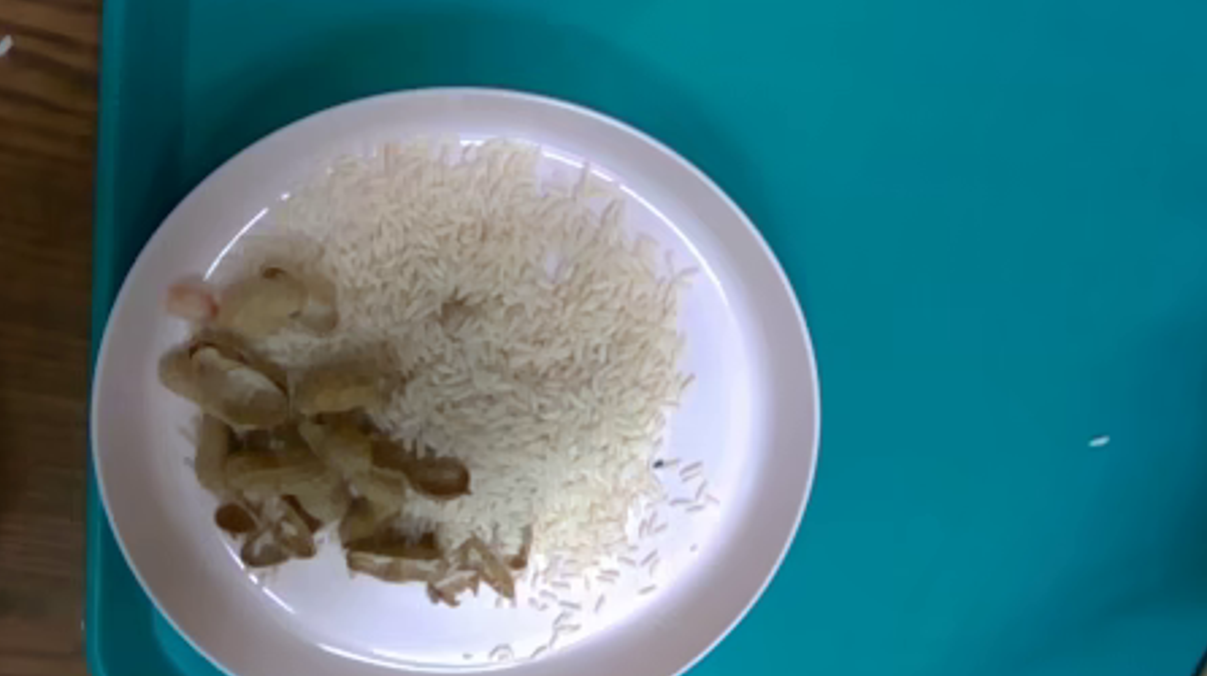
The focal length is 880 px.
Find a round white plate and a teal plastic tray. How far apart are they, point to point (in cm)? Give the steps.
Round white plate: pixel (404, 669), depth ~ 26.9 cm
Teal plastic tray: pixel (1054, 141), depth ~ 22.7 cm
Offset in the image plane ~ 23.0 cm
Depth offset = 26.9 - 22.7 = 4.2 cm
Straight-line distance = sqrt(offset in the image plane**2 + depth offset**2) = sqrt(23.0**2 + 4.2**2) = 23.4 cm
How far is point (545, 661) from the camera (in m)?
0.272
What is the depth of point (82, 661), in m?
0.267
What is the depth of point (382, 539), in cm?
24.0
